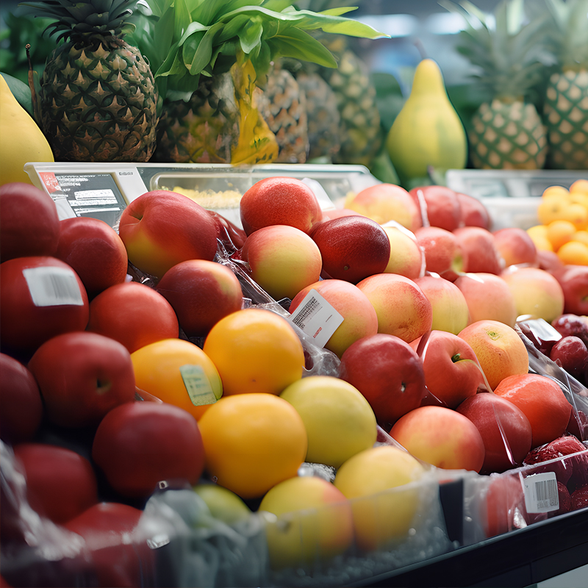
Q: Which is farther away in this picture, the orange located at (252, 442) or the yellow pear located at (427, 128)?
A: The yellow pear.
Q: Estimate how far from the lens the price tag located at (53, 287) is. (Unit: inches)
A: 23.4 inches.
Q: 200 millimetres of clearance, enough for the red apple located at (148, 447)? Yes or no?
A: Yes.
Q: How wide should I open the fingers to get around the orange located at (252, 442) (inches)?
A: 2.7 inches.
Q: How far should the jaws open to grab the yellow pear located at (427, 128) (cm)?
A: 11.2 centimetres.
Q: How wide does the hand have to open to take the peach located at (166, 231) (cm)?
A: 7.2 centimetres.
